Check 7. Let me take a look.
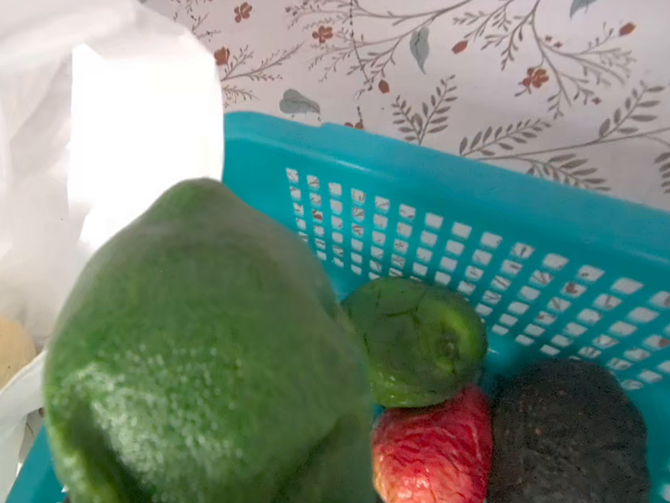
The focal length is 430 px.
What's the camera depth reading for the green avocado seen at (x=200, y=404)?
Approximately 0.059 m.

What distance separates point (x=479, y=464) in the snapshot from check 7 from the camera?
Approximately 0.207 m.

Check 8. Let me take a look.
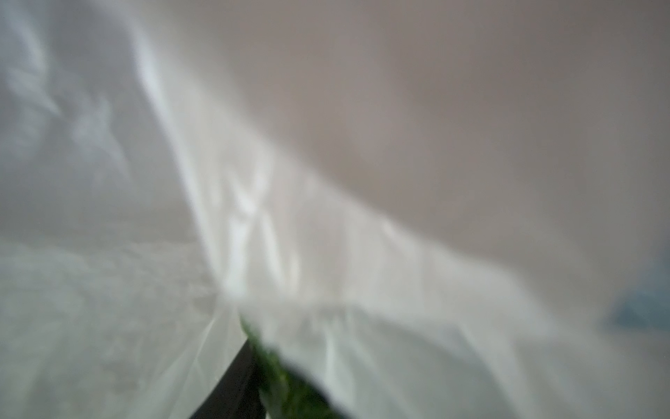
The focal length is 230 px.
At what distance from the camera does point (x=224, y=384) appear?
Approximately 0.059 m.

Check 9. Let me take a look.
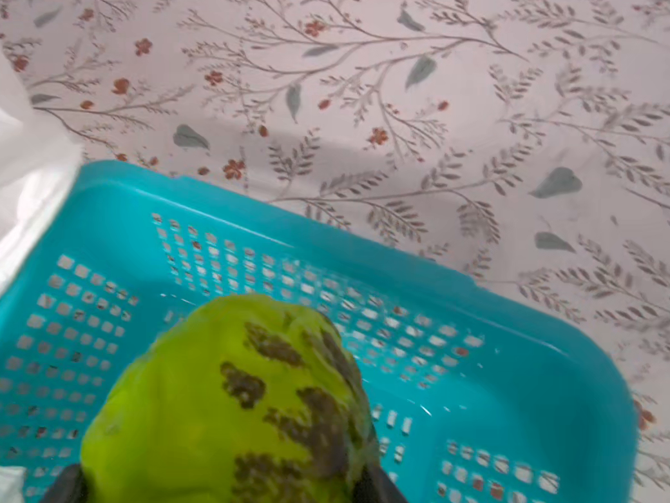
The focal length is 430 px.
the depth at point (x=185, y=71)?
Approximately 0.340 m.

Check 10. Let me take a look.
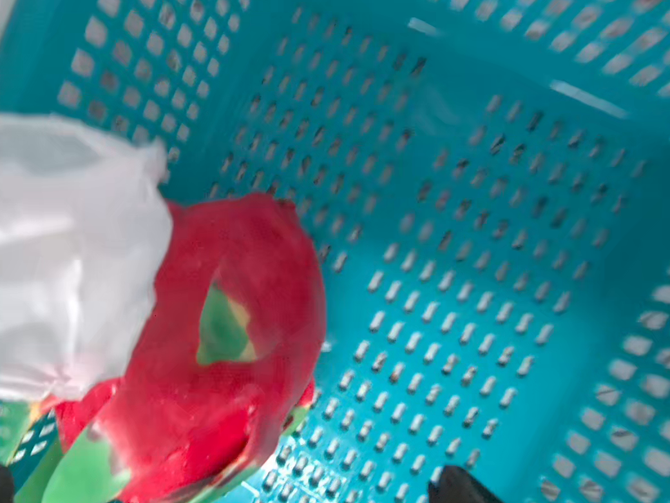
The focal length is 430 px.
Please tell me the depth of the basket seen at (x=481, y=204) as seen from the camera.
Approximately 0.219 m.

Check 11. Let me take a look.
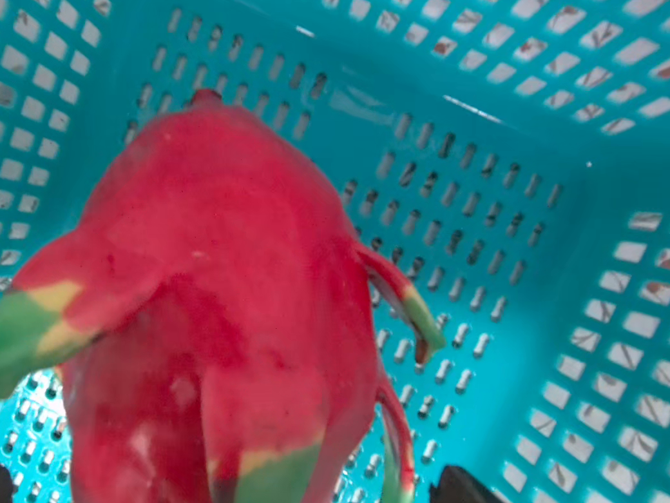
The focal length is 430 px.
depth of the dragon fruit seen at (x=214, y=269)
Approximately 0.080 m.

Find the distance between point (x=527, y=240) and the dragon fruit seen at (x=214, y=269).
Approximately 0.148 m.

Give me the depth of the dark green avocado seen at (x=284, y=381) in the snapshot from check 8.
Approximately 0.070 m.

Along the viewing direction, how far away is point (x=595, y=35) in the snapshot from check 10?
Approximately 0.194 m.

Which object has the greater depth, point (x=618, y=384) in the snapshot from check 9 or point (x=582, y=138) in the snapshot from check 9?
Point (x=582, y=138) in the snapshot from check 9.

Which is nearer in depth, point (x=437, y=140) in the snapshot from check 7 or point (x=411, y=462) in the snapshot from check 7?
Point (x=411, y=462) in the snapshot from check 7.

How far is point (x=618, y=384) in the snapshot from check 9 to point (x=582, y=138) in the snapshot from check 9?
Approximately 0.201 m.

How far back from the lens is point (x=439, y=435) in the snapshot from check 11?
Approximately 0.195 m.

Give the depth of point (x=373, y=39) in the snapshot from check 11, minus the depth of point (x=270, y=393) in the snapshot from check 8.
0.100 m.

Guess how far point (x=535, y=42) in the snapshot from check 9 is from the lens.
Approximately 0.364 m.

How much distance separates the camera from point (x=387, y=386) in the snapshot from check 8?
Approximately 0.081 m.

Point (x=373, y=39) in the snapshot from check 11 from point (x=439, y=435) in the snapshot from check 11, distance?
Approximately 0.149 m.

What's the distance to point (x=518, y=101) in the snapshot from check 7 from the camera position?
Approximately 0.293 m.

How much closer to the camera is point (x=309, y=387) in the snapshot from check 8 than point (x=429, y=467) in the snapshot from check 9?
0.201 m.

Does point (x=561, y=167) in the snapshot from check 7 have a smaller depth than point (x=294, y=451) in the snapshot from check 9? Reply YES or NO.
NO.

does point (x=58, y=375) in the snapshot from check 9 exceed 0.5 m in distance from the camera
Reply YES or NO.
NO.

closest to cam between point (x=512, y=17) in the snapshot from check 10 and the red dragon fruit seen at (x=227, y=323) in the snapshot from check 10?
The red dragon fruit seen at (x=227, y=323) in the snapshot from check 10.

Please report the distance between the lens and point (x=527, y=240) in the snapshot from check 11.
Approximately 0.194 m.

